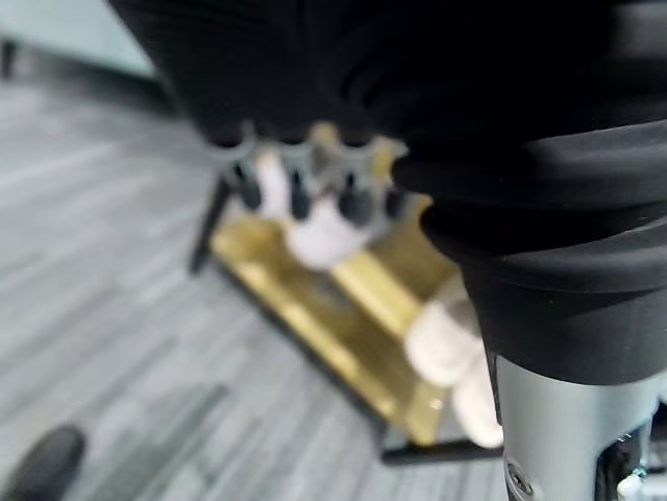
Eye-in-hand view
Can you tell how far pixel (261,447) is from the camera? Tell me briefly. Pixel (261,447) lies at roughly 59.9cm from the camera.
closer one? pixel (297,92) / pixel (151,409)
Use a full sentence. Of pixel (297,92) and pixel (151,409), the lower depth value goes to pixel (297,92).
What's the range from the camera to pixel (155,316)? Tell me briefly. Looking through the camera, pixel (155,316) is about 62.3cm away.
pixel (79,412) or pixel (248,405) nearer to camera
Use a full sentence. Between pixel (79,412) and pixel (248,405), the one that comes first in depth is pixel (79,412).
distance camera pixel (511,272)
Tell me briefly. The scene depth at pixel (511,272) is 7.0cm.
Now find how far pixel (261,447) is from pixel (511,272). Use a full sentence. The segment joining pixel (511,272) and pixel (261,447) has a length of 64.7cm.
